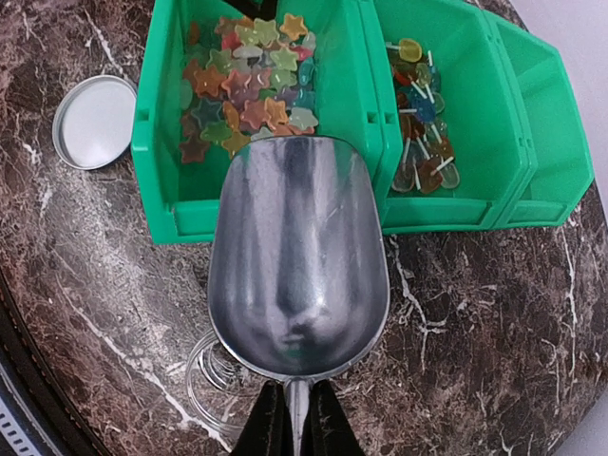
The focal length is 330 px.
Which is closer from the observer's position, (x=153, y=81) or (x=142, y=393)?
(x=153, y=81)

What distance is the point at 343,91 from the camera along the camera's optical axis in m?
0.18

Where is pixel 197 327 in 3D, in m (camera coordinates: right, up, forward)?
(-0.080, -0.081, 0.250)

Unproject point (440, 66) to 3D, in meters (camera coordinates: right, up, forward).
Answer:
(0.131, 0.146, 0.250)

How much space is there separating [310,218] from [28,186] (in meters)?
0.28

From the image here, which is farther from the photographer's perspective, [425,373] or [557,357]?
[557,357]

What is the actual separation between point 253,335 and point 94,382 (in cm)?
24.3

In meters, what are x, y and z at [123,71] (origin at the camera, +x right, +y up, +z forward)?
(-0.154, 0.141, 0.242)

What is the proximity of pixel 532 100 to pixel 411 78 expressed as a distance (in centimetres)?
15.5

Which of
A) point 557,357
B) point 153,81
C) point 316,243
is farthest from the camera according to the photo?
point 557,357

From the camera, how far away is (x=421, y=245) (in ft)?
0.93

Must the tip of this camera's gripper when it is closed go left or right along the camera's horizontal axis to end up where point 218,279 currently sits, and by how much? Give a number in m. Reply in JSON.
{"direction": "left", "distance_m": 0.025}

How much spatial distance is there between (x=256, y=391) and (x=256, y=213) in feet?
0.69

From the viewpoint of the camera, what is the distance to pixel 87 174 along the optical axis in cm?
23.6

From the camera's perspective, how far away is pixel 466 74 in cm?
22.1

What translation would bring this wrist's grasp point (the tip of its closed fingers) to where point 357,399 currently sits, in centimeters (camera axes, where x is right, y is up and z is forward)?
(5.8, -10.7, 17.8)

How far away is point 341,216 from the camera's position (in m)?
0.11

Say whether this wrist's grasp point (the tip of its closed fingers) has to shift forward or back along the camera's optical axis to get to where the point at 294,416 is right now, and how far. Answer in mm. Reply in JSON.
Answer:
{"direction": "back", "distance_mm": 22}

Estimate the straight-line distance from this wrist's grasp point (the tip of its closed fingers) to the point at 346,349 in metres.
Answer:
0.02

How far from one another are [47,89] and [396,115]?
1.003ft

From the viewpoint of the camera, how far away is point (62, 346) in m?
0.23

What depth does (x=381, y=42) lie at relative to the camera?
0.16m

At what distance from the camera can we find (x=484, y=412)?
0.30 meters

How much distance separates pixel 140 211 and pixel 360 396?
255 mm

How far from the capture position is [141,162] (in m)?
0.14

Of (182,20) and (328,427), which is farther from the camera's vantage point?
(182,20)

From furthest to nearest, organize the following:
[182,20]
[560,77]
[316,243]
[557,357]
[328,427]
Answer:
[557,357]
[560,77]
[182,20]
[316,243]
[328,427]
